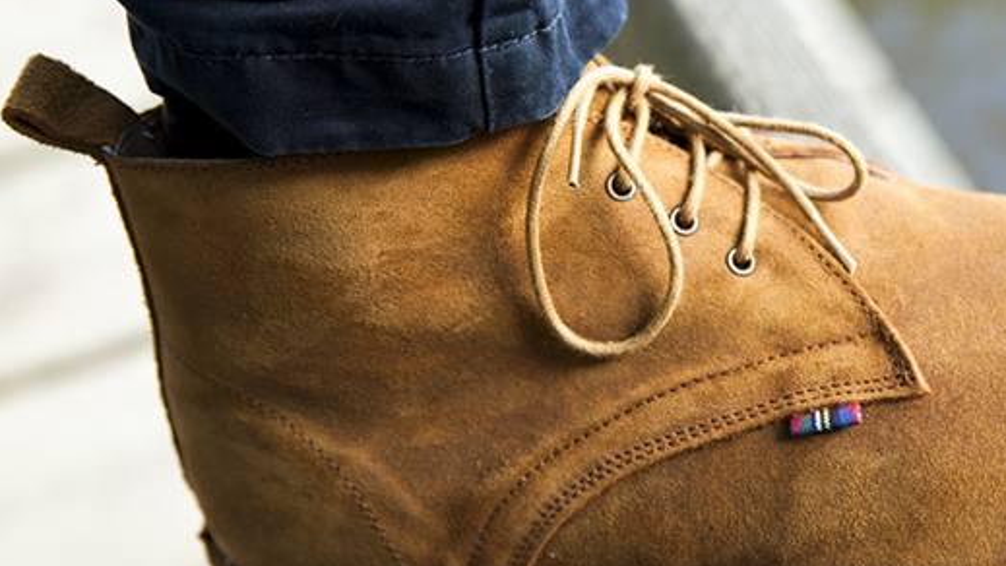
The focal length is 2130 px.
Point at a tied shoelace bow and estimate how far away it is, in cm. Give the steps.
Position in the image: (683, 221)
Opposite edges: (528, 202), (861, 156)
Apparent size = sqrt((861 - 528)^2 + (202 - 156)^2) = 336 px
True size: about 7.8 cm
Distance from the camera = focal length * true size / apparent size = 2130 * 7.8 / 336 = 49.4 cm
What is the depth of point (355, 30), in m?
0.434
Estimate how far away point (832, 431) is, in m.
0.486
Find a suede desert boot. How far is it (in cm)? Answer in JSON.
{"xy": [749, 396], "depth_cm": 48.5}
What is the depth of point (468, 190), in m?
0.465
